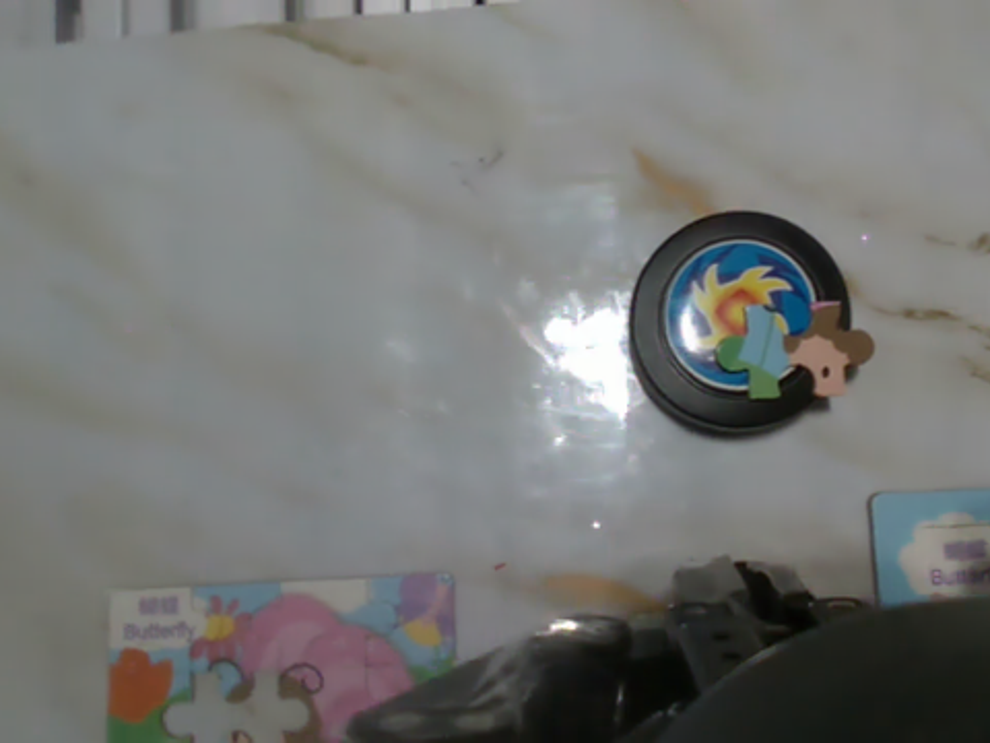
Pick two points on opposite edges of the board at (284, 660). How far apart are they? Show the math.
Actual size ≈ 12.0 cm
Edges: (110, 666), (454, 655)
Size in pixels = √((454 − 110)² + (666 − 655)²) = 344 px
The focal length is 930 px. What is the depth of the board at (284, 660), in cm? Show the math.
Depth = focal length × actual size / size in pixels = 930 × 12.0 / 344 = 32.4 cm
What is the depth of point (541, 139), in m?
0.35
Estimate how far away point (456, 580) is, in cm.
32.9
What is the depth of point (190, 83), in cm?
35.3
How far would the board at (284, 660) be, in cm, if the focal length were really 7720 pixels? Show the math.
Depth = focal length × actual size / size in pixels = 7720 × 12.0 / 344 = 269.3 cm
